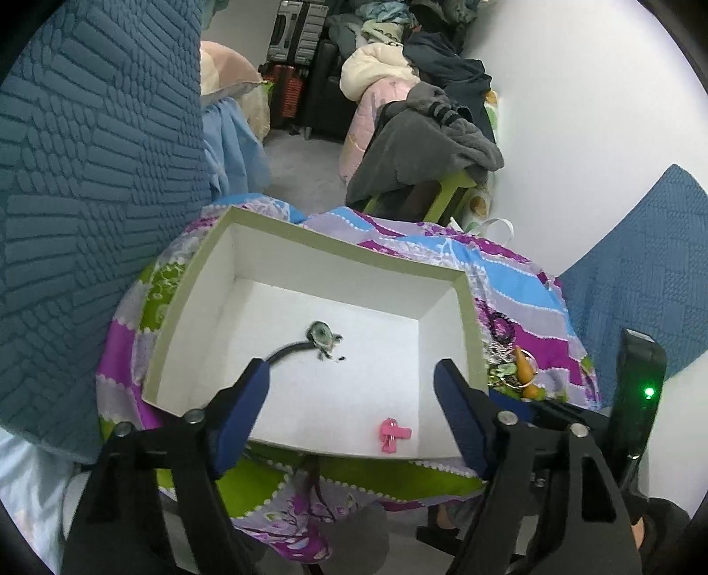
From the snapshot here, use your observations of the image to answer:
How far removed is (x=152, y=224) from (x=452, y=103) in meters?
0.888

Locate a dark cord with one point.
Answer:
[296,347]

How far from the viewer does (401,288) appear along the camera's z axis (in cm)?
29.7

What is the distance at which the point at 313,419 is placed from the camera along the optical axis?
244mm

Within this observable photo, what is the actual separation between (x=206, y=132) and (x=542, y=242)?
0.853 meters

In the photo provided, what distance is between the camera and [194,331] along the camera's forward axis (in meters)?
0.206

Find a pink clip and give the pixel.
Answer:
(392,436)

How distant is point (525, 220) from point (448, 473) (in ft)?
2.587

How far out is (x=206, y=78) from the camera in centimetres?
24.1

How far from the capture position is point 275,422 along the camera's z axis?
23.2 centimetres

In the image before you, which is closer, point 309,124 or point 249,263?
point 249,263

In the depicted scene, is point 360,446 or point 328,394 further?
point 328,394

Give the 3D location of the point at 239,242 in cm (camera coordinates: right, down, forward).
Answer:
(-10.9, -4.9, 24.8)

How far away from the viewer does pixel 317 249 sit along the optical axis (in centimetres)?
25.0

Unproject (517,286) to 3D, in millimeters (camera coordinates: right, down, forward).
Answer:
(316, -10, 446)

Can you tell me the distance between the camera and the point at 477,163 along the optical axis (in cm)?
64.0

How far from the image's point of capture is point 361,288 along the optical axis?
0.302 m

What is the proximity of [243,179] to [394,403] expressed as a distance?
1.544ft

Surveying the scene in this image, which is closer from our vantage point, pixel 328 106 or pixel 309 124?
pixel 328 106
